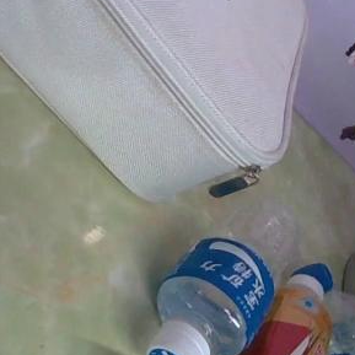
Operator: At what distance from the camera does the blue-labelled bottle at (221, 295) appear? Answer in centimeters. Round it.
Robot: It's 28cm away.
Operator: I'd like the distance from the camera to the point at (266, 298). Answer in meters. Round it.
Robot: It's about 0.31m away.
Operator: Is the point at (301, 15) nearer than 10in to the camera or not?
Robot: No
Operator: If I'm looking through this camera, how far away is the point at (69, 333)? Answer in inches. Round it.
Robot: Its depth is about 10in.
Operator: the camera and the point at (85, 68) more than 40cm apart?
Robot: No
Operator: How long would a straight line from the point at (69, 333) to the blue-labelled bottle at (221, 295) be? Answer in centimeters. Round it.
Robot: 9cm or so.
